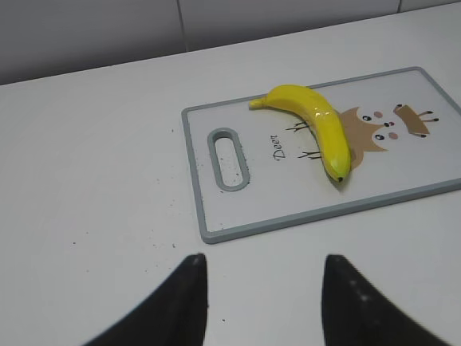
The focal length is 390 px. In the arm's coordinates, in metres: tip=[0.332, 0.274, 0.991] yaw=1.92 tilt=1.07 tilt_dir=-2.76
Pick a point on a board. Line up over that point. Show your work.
Board: at (240, 231)
Going straight down, the gripper lands: below the image
Gap right in the image ≈ -0.034 m
Gap up in the image ≈ 0.164 m
Image right, in the arm's axes = (cos(yaw), sin(yaw)) = (cos(1.92), sin(1.92)) = (-0.342, 0.940)
Image up, in the arm's axes = (-sin(yaw), cos(yaw)) = (-0.940, -0.342)
Move = gap right × image right + gap up × image up = -0.034 × (-0.342, 0.940) + 0.164 × (-0.940, -0.342) = (-0.143, -0.088) m
New position = tip + move = (0.332, 0.274) + (-0.143, -0.088) = (0.189, 0.186) m
Length of the move = √((-0.143)² + (-0.088)²) = 0.168 m
Lined up before moving (within 0.02 m)? 0.168 ≥ 0.02, so no
